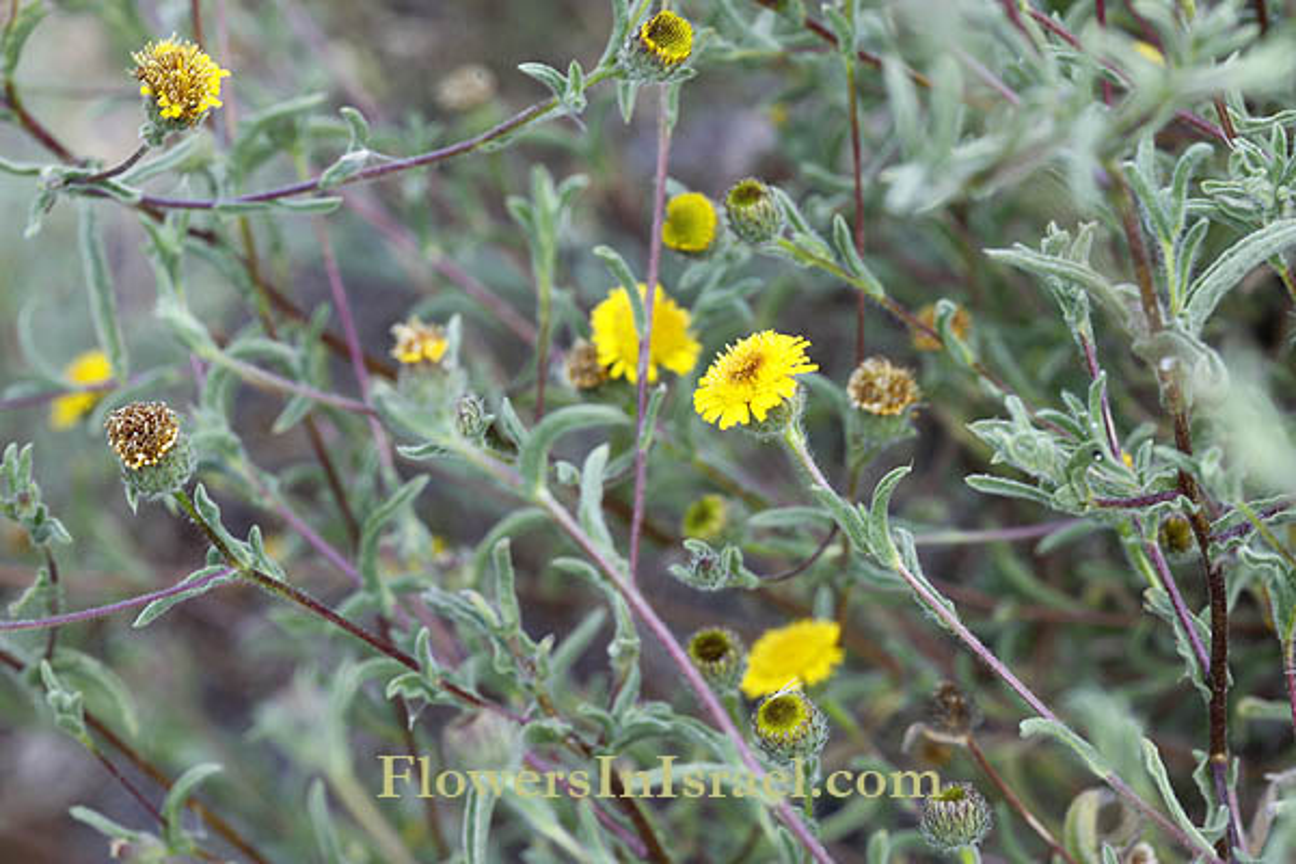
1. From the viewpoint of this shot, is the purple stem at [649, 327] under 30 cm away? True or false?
True
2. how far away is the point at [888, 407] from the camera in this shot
Around 21.0 cm.
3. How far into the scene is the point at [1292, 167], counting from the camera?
It's roughly 18.1 cm from the lens.
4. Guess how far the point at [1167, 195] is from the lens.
Roughly 17.0 cm.
